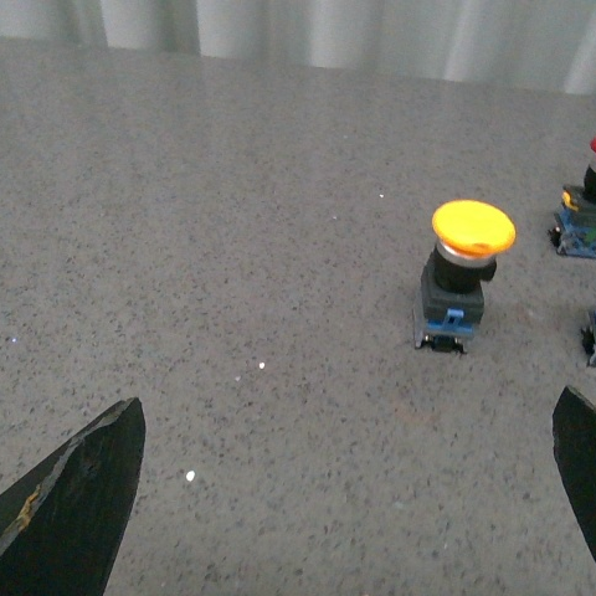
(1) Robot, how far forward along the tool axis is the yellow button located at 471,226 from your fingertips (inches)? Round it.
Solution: Only counting the approach direction, the yellow button located at 471,226 is forward of the fingertip plane by 6 inches.
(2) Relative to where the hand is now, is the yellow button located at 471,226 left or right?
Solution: For alignment with the yellow button located at 471,226, the direction of travel is right.
